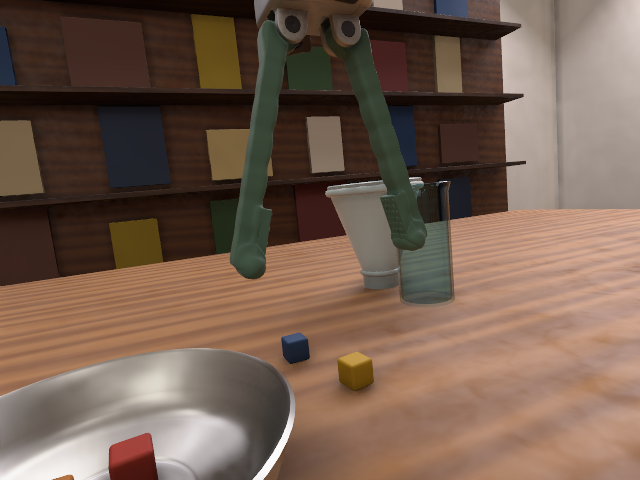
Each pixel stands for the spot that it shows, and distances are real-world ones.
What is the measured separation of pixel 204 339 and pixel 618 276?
0.474m

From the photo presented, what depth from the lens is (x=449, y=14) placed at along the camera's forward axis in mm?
2132

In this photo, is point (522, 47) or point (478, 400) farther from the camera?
point (522, 47)

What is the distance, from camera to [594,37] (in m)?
2.661

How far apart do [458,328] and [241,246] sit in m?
0.223

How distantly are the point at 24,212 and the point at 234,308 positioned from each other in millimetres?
1398

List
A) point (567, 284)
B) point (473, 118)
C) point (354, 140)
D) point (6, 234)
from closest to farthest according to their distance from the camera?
point (567, 284), point (6, 234), point (354, 140), point (473, 118)

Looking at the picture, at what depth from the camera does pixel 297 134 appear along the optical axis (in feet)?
6.071

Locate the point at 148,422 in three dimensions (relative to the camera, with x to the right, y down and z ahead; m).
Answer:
(-0.094, 0.101, 0.209)

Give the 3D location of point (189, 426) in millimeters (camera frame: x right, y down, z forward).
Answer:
(-70, 100, 204)

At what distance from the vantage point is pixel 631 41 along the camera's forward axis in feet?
8.096

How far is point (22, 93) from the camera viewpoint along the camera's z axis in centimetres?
129.4

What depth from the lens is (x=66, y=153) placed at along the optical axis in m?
1.484

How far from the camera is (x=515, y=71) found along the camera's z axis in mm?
2775

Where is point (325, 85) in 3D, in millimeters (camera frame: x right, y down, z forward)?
(27, -759, 1869)

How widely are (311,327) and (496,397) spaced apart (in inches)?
7.47

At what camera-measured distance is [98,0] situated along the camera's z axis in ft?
4.784

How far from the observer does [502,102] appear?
227.8cm

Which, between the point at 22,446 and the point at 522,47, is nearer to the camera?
the point at 22,446

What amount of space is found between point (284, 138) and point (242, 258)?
1.696 meters

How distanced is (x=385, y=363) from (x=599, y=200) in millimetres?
3213

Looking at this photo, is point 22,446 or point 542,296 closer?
point 22,446

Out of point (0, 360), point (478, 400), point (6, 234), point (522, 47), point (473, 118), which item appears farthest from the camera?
point (522, 47)
